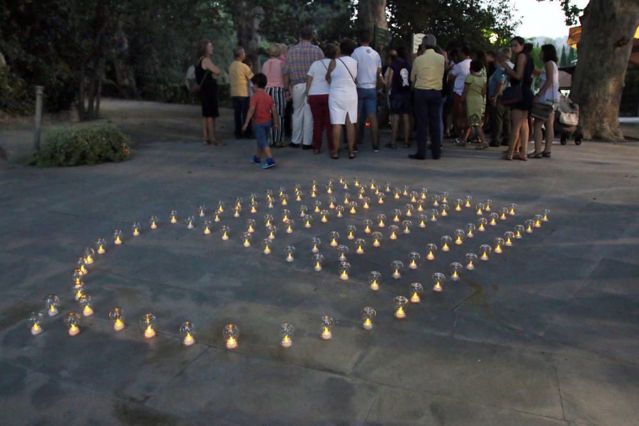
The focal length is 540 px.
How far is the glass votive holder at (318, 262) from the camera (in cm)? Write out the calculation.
Endpoints: (318, 252), (316, 271)
True size ≈ 15.6 cm
Apparent size = √((318 − 316)² + (271 − 252)²) = 19 px
Distance = focal length × true size ÷ apparent size = 540 × 15.6 ÷ 19 = 443.4 cm
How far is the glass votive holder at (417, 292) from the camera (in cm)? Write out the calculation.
Endpoints: (416, 282), (415, 303)
True size ≈ 15.0 cm
Apparent size = √((416 − 415)² + (303 − 282)²) = 21 px
Distance = focal length × true size ÷ apparent size = 540 × 15.0 ÷ 21 = 385.7 cm
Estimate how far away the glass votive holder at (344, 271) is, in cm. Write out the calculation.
Endpoints: (344, 260), (344, 280)
True size ≈ 15.9 cm
Apparent size = 280 − 260 = 20 px
Distance = focal length × true size ÷ apparent size = 540 × 15.9 ÷ 20 = 429.3 cm
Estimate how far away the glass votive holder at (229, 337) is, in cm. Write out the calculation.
Endpoints: (230, 323), (230, 349)
True size ≈ 15.6 cm
Apparent size = 349 − 323 = 26 px
Distance = focal length × true size ÷ apparent size = 540 × 15.6 ÷ 26 = 324.0 cm
